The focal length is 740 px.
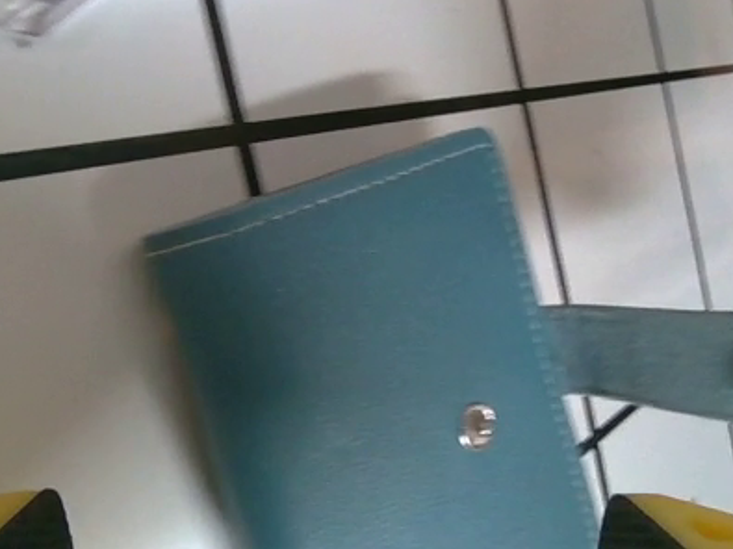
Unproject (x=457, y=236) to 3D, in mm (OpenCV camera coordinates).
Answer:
(17, -7, 137)

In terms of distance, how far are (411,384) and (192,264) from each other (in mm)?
45

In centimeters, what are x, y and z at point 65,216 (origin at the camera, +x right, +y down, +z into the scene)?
(-4.6, -0.9, 11.0)

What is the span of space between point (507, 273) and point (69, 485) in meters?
0.087

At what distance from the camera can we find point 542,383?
151mm

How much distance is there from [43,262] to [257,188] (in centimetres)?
4.3

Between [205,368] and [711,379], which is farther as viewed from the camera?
[711,379]

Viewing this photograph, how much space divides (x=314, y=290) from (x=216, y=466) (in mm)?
33

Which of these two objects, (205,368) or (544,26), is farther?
(544,26)

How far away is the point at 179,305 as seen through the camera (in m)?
0.110

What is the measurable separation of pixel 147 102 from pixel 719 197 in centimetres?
25.8

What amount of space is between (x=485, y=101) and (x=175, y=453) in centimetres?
12.2

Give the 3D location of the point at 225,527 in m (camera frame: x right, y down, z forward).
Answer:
(-0.024, 0.044, 0.126)

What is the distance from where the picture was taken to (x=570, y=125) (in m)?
0.224

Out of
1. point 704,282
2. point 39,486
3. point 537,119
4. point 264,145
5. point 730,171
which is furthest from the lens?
point 730,171

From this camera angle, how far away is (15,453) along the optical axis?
0.102m

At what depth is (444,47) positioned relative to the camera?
0.598 feet

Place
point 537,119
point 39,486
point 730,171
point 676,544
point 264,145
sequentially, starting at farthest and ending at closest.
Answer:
point 730,171, point 537,119, point 264,145, point 39,486, point 676,544

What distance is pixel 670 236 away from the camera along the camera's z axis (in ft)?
0.881

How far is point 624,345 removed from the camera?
150 mm

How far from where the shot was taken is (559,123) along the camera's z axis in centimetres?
21.8

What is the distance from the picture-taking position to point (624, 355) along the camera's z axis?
5.90 inches
